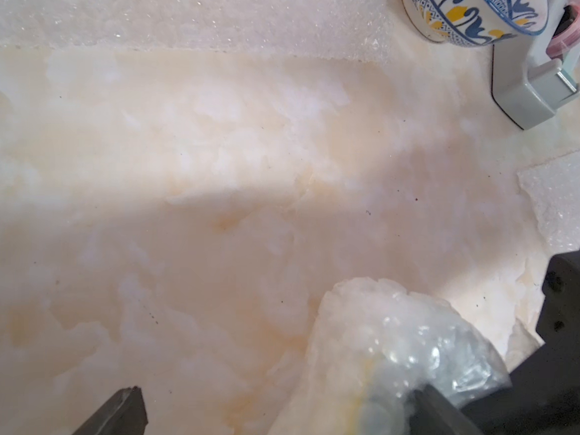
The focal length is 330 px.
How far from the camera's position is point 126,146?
0.417 ft

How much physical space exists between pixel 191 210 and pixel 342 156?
90 mm

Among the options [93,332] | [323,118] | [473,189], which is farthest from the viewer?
[473,189]

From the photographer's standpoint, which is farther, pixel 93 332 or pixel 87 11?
pixel 87 11

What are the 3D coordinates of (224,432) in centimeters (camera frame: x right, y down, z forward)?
(-2.5, 7.6, 12.3)

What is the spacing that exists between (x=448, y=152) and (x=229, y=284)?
7.16 inches

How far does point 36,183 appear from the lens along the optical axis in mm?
109

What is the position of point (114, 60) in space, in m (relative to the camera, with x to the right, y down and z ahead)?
(-0.071, -0.059, 0.132)

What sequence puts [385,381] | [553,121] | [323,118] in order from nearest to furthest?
1. [385,381]
2. [323,118]
3. [553,121]

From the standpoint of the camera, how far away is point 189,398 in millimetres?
120

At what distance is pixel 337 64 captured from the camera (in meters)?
0.200

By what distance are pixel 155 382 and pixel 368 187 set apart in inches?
5.45

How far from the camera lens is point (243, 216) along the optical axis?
0.147m

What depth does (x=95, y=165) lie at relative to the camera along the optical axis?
0.393ft

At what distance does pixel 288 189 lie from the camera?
0.162 metres

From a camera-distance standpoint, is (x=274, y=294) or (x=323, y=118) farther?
(x=323, y=118)

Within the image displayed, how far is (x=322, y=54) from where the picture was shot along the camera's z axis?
0.195m

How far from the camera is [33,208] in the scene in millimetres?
107

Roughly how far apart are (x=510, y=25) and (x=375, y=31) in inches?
3.09

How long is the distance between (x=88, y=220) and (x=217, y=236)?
0.048 metres

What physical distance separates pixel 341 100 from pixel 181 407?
0.164 metres

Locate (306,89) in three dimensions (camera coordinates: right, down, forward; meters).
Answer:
(0.008, -0.064, 0.183)
